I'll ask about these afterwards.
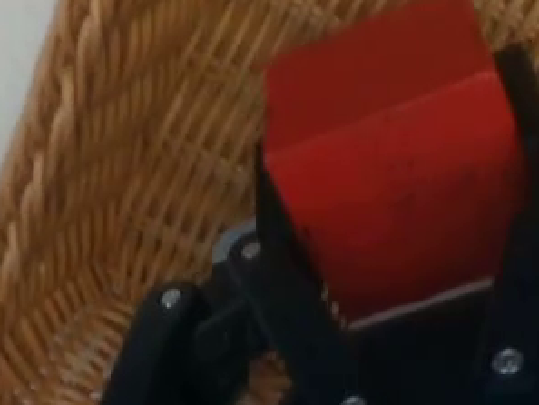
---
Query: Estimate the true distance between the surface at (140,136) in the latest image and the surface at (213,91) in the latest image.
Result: 2.5 centimetres
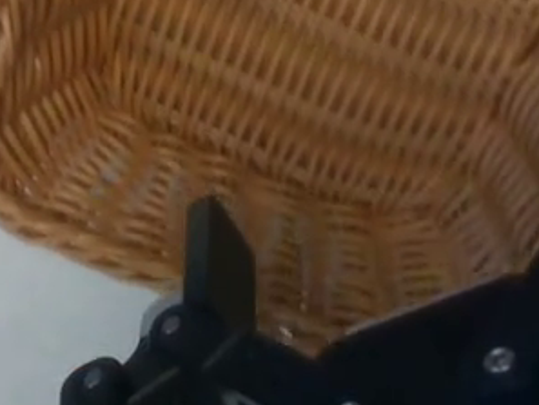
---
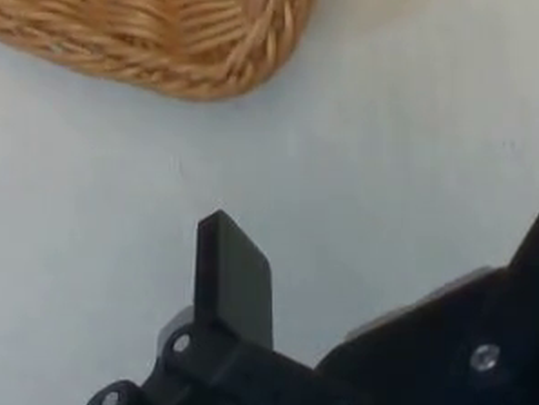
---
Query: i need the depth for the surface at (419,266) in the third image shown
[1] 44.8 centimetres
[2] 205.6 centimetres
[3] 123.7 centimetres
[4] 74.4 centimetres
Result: 1
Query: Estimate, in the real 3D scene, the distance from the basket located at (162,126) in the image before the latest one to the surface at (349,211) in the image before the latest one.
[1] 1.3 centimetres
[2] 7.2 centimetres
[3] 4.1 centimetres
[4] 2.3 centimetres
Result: 2
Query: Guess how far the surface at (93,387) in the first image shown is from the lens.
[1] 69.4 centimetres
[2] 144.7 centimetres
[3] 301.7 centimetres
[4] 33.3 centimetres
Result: 4
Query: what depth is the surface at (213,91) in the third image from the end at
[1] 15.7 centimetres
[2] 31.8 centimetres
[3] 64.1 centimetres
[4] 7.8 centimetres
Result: 2
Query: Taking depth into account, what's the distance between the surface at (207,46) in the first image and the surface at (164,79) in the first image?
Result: 1.6 centimetres
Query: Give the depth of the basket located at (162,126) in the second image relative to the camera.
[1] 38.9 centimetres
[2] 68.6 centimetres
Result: 1
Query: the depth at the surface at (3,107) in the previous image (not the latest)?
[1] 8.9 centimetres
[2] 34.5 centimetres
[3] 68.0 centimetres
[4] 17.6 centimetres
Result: 2
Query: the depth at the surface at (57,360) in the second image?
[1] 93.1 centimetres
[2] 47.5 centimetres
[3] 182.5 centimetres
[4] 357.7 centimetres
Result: 2
